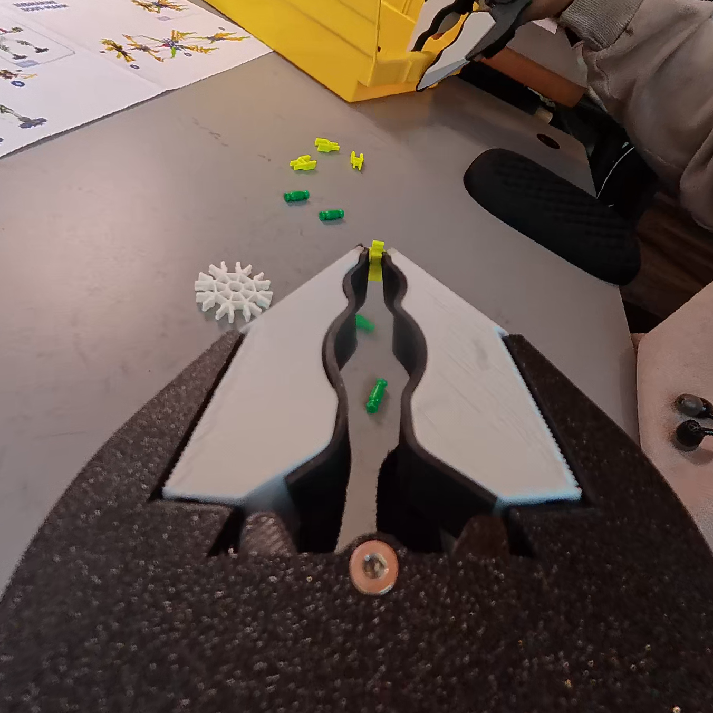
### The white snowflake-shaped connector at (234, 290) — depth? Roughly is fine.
Approximately 225 mm.

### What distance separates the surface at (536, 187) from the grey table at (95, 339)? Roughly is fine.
Approximately 382 mm.

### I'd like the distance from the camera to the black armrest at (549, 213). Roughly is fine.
The camera is 359 mm from the black armrest at (549, 213).

